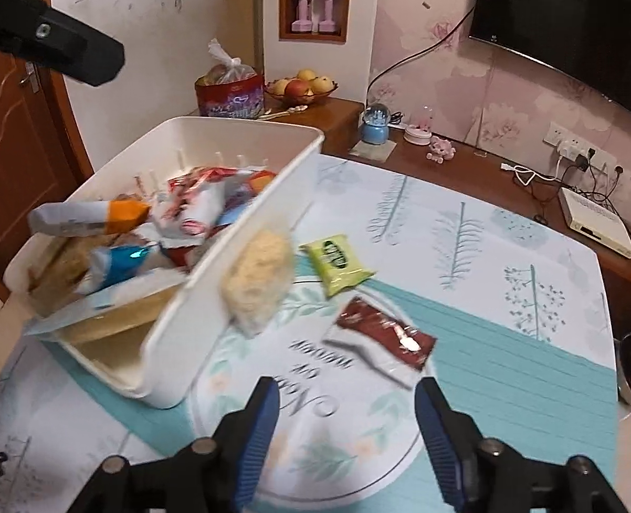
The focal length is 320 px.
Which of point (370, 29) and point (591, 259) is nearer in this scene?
point (591, 259)

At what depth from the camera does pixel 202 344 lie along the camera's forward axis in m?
0.232

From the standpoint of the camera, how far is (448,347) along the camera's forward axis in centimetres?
25.4

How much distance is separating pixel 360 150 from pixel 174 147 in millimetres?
781

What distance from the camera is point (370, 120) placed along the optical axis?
1065 millimetres

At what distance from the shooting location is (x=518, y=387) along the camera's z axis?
0.727 feet

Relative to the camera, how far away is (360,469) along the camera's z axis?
0.188m

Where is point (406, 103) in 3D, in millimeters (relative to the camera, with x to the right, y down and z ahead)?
(354, -647, 1187)

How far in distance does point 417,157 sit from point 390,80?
0.384 meters

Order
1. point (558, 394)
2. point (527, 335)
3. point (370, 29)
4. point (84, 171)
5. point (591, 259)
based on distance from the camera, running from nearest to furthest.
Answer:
1. point (558, 394)
2. point (527, 335)
3. point (591, 259)
4. point (370, 29)
5. point (84, 171)

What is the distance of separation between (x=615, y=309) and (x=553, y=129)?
75.4 centimetres

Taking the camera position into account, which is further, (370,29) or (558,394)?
(370,29)

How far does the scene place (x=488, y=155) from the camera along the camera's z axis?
112.8 cm

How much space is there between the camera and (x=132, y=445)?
19.6 cm

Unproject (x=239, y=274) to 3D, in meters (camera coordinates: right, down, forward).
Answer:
(-0.059, 0.013, 0.243)

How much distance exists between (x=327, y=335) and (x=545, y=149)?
4.183ft

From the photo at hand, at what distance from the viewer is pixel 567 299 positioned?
284mm

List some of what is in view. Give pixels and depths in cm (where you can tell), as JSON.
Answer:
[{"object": "green packet", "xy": [339, 259], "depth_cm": 30.4}, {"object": "fruit bowl", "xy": [301, 85], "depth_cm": 100.1}, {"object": "television", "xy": [602, 38]}, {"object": "dark red packet", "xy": [384, 339], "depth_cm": 25.0}, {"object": "white bin", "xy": [171, 321], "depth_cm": 18.4}]
